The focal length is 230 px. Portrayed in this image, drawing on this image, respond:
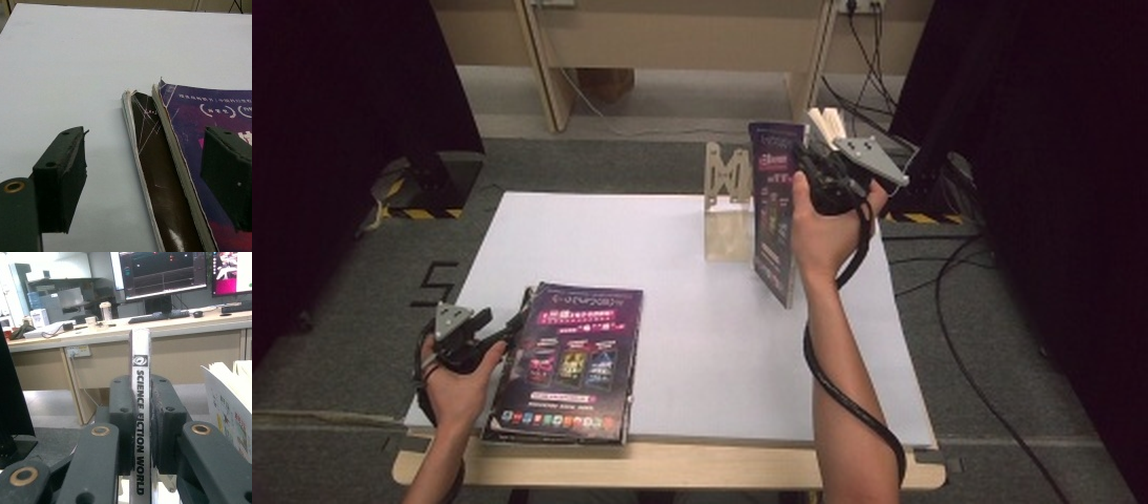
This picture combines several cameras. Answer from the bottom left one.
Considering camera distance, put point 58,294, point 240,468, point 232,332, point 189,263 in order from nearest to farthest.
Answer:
point 240,468 → point 232,332 → point 189,263 → point 58,294

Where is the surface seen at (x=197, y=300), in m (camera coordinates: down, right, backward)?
(-0.627, 0.582, -1.872)

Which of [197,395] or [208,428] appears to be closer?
[208,428]

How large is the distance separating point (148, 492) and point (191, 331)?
1.387 meters

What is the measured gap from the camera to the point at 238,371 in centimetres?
22.9

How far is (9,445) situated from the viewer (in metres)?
1.585

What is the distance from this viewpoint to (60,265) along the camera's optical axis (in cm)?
464.0

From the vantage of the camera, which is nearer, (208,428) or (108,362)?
(208,428)

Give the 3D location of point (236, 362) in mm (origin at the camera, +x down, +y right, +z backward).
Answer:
(-16, 116, -244)

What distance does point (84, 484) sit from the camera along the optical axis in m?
0.050

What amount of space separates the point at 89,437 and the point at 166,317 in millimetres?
1637

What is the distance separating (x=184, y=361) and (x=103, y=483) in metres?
1.495

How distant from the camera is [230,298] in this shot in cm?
176.0

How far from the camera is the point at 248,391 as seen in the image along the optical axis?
0.184 meters

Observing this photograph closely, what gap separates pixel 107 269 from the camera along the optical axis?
4.446 meters

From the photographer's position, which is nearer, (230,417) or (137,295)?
(230,417)

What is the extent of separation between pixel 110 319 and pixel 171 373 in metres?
0.652

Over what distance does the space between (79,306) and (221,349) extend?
400.1 cm

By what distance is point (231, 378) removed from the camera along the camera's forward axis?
0.691 feet

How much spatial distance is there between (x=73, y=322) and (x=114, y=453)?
6.771 feet

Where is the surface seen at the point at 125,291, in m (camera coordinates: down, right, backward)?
(-0.664, -0.005, -1.750)

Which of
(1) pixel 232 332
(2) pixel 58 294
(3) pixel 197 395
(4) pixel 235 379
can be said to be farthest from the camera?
(2) pixel 58 294

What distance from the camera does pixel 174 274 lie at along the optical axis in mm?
1642
